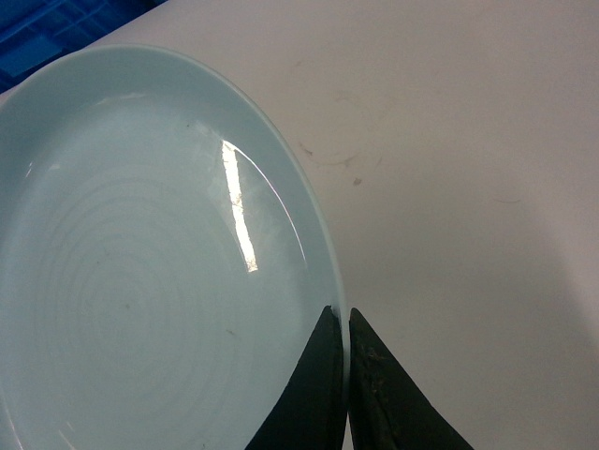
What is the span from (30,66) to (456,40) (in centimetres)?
54.3

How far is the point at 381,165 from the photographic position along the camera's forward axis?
26.6 cm

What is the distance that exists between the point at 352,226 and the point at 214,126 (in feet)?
0.50

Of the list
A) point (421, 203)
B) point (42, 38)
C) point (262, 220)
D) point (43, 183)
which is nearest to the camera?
point (262, 220)

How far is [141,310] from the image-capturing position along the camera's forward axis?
12.9 cm

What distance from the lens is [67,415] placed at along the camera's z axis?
14.0cm

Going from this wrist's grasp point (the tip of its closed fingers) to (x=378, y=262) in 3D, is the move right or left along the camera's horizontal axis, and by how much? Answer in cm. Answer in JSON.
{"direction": "right", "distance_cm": 3.8}

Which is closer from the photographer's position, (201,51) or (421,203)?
(421,203)

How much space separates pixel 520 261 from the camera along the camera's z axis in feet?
0.70

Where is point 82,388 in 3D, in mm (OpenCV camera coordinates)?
(-82, 57, 138)

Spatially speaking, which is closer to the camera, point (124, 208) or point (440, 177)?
point (124, 208)

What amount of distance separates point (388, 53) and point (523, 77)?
3.93 inches

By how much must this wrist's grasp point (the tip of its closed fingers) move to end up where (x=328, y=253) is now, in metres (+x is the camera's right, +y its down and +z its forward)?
(-0.003, -0.018, 0.004)

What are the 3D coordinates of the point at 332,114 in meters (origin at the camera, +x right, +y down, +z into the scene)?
(0.021, -0.095, 0.297)

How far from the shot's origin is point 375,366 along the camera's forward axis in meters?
0.08

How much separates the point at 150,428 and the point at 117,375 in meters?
0.02

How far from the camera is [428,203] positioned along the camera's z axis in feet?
0.80

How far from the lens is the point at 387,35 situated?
11.83 inches

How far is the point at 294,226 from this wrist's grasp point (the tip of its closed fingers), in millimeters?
29

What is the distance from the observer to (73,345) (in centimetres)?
14.0

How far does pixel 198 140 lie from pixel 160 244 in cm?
3.7

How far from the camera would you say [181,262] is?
0.12 m

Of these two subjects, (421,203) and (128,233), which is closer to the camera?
(128,233)

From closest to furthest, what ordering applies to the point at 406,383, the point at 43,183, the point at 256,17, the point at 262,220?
the point at 406,383 → the point at 262,220 → the point at 43,183 → the point at 256,17

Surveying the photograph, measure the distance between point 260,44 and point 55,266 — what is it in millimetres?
294

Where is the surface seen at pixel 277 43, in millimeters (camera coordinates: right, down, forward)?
(-26, -179, 349)

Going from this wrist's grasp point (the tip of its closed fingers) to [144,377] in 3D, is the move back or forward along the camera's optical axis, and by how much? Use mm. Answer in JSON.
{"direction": "forward", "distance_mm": 26}
